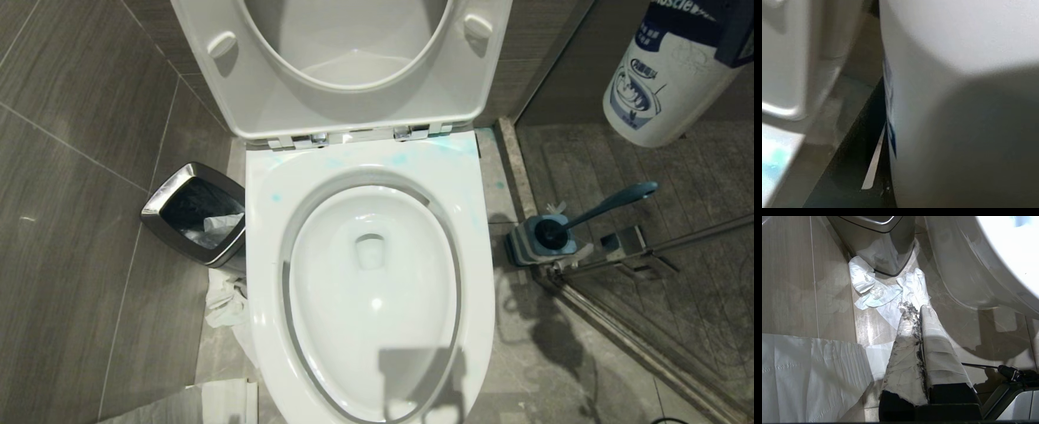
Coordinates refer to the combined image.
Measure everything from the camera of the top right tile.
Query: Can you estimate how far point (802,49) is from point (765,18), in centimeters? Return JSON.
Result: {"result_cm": 3.2}
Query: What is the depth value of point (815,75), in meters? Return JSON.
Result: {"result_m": 0.318}
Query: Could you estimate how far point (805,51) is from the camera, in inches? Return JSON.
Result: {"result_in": 11.1}
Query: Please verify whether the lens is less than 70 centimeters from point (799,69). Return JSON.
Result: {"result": true}
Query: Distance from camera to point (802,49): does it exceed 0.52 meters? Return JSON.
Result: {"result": false}
